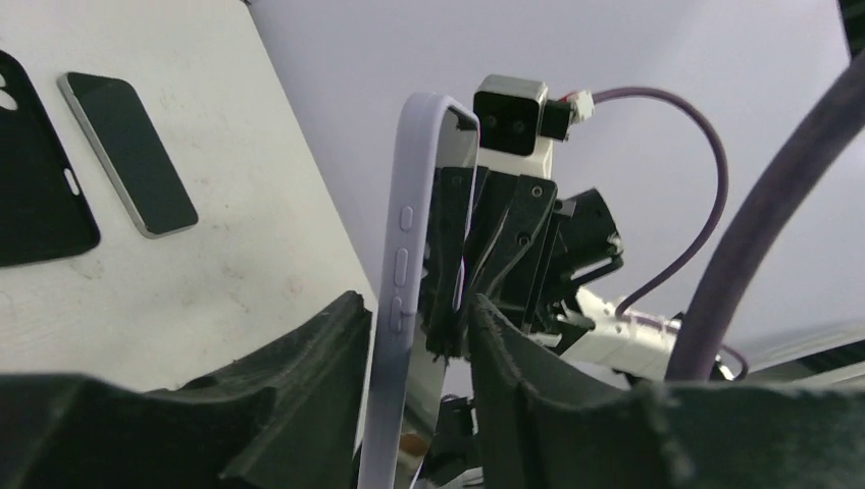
Along the viewing direction, how far away is the bare phone at (128,153), in mm? 381
What size is the bare phone at (128,153) along its longest edge, in mm? 147
Can you estimate how far the case at (408,255) is from the bare phone at (128,153), in mm? 377
